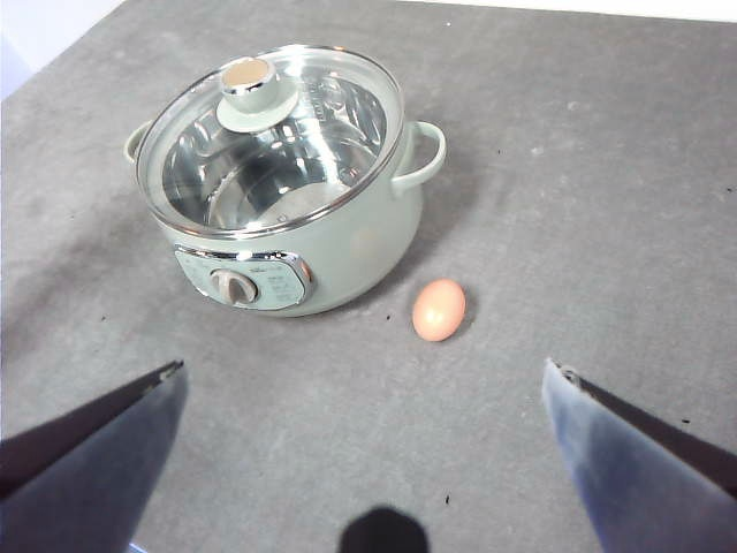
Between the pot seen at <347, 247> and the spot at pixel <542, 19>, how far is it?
48.5 cm
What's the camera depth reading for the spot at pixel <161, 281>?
55.3 cm
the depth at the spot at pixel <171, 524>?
40.8 cm
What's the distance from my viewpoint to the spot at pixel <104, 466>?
9.2 cm
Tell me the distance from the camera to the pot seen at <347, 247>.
41.8 cm
